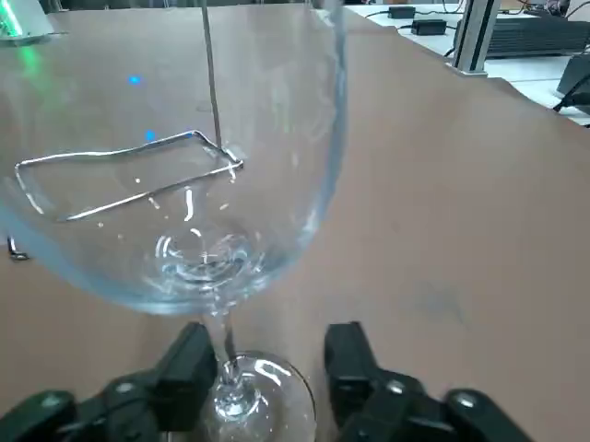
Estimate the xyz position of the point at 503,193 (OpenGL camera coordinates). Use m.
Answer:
(0.186, 0.028, -0.320)

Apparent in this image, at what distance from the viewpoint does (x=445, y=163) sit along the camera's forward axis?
366mm

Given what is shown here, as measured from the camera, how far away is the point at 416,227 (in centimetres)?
28.2

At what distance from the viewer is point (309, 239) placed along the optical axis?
0.857 ft

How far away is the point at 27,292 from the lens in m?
0.23

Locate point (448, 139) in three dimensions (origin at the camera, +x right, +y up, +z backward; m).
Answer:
(0.175, 0.100, -0.414)

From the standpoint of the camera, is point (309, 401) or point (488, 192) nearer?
point (309, 401)

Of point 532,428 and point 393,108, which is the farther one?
point 393,108

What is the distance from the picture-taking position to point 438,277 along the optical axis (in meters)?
0.24

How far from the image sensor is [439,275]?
0.788 feet

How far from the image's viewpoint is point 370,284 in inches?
9.24

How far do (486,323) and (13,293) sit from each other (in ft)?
0.97

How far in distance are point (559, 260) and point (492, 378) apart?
0.12 m

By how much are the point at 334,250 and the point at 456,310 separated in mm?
90

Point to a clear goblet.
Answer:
(184, 183)

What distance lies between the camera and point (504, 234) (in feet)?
0.90

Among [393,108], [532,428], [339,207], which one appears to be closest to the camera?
[532,428]

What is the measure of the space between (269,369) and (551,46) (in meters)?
0.93
